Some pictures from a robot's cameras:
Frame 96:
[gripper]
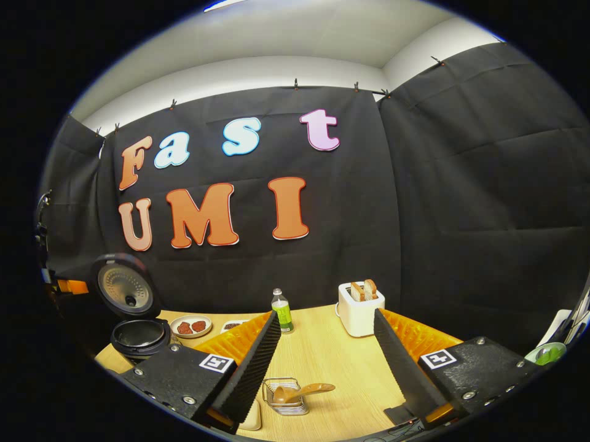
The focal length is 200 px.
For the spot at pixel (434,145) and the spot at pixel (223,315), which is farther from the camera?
the spot at pixel (223,315)
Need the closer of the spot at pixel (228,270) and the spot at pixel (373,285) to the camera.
the spot at pixel (373,285)
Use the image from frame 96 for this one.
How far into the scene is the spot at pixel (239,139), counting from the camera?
88.8 centimeters
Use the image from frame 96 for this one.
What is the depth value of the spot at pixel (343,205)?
92.1 centimeters
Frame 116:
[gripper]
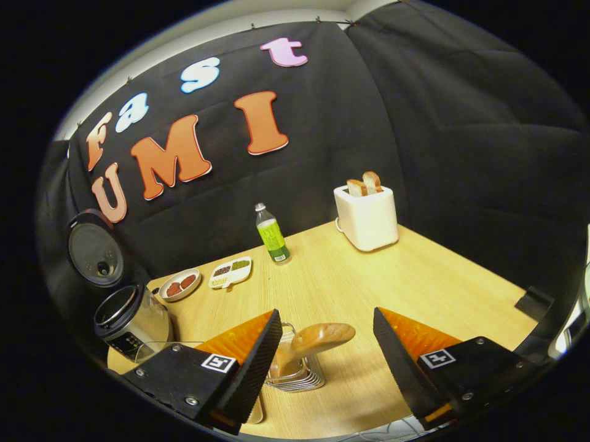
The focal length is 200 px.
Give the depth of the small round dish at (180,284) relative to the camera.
63.7 centimeters
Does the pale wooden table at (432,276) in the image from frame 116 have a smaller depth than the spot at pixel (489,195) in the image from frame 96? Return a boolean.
true
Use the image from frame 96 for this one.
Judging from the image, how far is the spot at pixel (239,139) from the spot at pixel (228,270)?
73.3 centimeters
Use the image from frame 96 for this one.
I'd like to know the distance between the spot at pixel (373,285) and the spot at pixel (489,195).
57.0 centimeters
